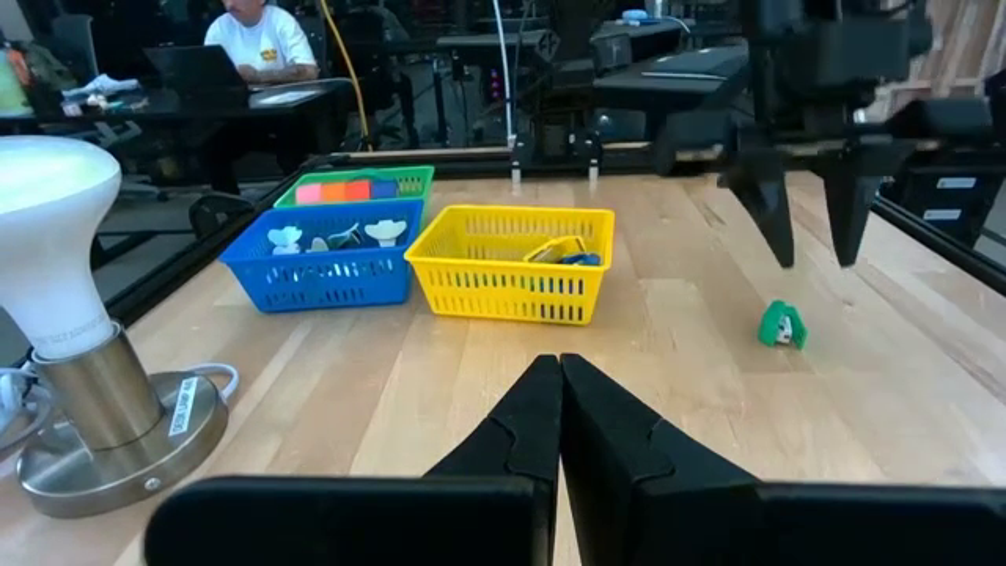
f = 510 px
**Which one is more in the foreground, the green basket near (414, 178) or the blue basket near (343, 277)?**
blue basket

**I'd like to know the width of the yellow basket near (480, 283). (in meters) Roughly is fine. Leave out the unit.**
0.14

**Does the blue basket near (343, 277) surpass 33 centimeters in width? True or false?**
False.

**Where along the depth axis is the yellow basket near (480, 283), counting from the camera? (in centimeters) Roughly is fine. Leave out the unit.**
38

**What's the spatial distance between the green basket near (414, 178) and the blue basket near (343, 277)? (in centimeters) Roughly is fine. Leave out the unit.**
21

